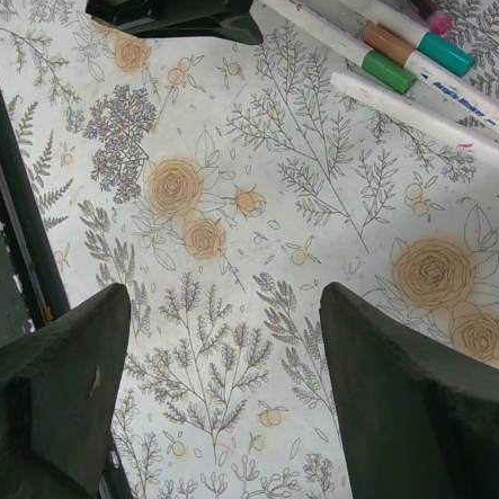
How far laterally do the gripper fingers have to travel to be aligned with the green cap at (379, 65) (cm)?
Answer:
8.9 to the right
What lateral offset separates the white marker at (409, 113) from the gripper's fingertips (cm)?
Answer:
10.5 to the right
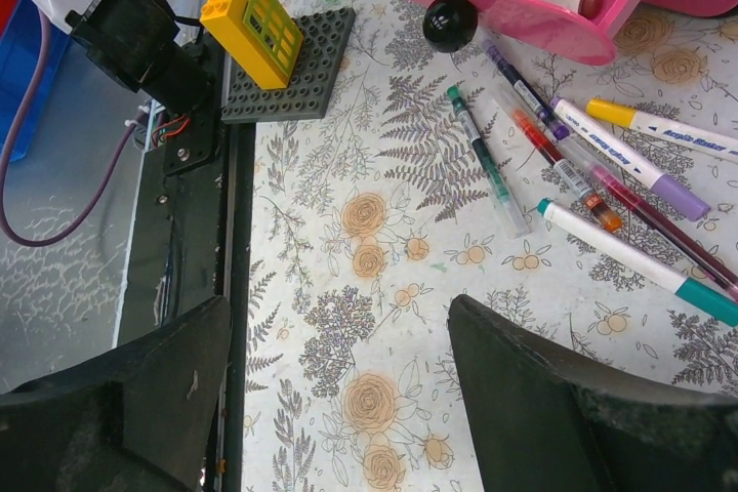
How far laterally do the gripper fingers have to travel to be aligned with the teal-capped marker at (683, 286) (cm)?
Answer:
19.1 to the right
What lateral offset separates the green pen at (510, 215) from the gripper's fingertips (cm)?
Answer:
11.6 to the right
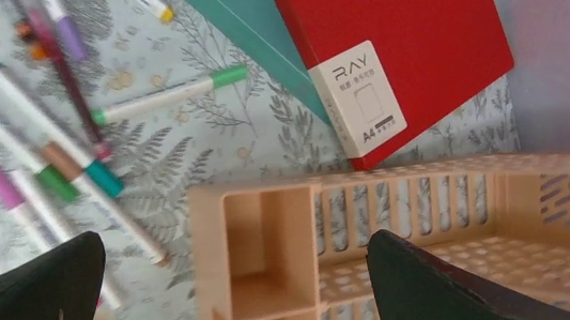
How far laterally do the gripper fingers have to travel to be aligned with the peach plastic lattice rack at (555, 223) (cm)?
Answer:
28.1 to the right
